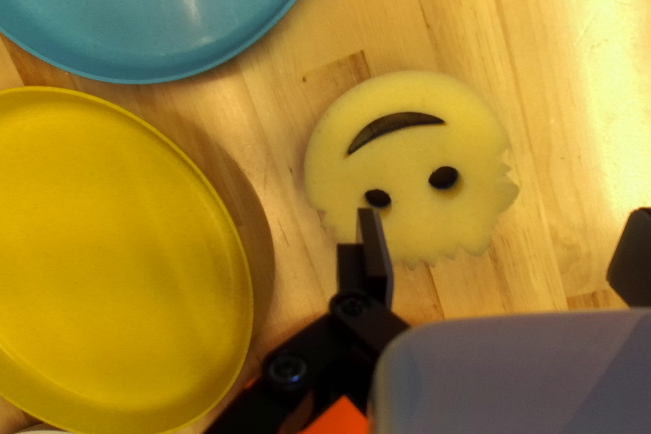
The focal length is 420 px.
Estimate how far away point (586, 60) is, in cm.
21.6
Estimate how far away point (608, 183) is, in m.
0.231
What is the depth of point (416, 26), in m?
0.225
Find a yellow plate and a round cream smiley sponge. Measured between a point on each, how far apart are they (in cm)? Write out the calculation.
Yellow plate: at (94, 282), depth ≈ 30.7 cm
Round cream smiley sponge: at (408, 145), depth ≈ 20.7 cm
Difference in the image plane ≈ 22.1 cm
Depth difference = 30.7 − 20.7 = 10.0 cm
Straight-line distance = √(difference in the image plane² + depth difference²) = √(22.1² + 10.0²) = 24.3 cm
